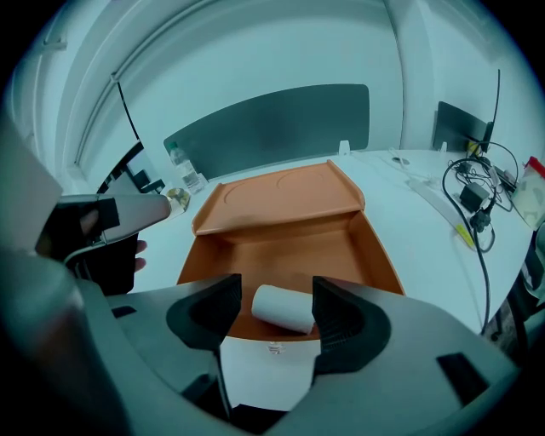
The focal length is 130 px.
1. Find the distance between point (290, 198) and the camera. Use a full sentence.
Point (290, 198) sits 191 mm from the camera.
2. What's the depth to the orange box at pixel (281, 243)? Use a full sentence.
The orange box at pixel (281, 243) lies at roughly 208 mm from the camera.
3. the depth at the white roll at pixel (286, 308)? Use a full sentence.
Looking through the camera, the white roll at pixel (286, 308) is about 105 mm away.
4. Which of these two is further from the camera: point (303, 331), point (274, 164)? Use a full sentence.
Between point (303, 331) and point (274, 164), the greater distance from the camera belongs to point (274, 164).
